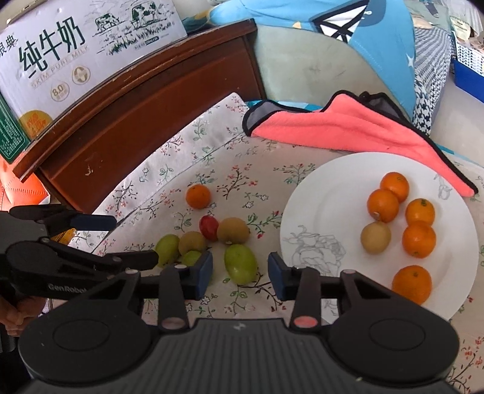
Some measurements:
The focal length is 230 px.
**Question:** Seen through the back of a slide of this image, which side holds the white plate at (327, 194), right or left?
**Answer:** left

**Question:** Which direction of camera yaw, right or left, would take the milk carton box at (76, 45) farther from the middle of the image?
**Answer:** right

